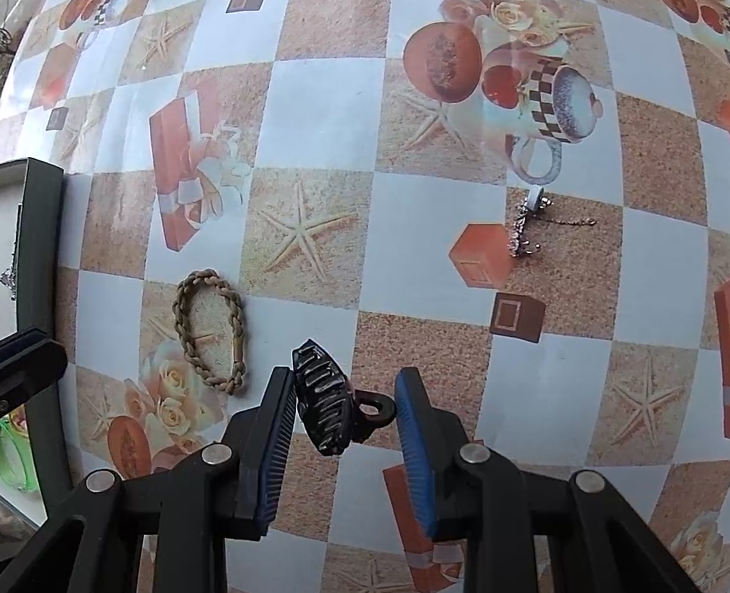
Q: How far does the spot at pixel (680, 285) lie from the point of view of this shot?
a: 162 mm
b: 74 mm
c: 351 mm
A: a
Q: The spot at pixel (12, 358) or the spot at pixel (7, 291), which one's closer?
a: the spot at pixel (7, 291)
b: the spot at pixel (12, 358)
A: b
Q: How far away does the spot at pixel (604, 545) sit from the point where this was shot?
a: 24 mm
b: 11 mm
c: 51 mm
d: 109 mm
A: c
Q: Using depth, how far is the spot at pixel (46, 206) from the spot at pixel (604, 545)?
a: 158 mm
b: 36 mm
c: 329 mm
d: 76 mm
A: c
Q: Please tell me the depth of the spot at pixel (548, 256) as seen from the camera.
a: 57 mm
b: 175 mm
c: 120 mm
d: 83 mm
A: b
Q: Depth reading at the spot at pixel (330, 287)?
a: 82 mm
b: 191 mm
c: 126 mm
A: b
